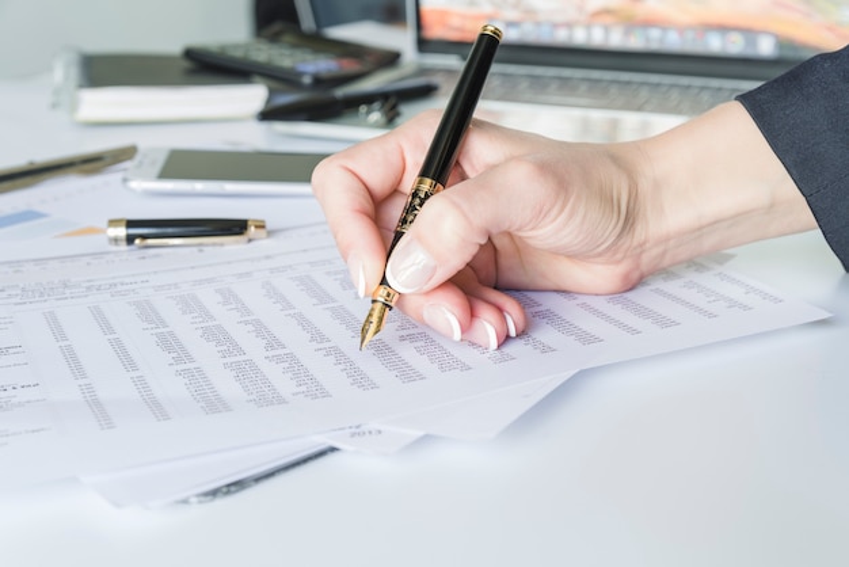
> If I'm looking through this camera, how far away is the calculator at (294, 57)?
45.2 in
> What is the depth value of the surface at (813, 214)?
30.0 in
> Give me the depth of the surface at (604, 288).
29.3 in
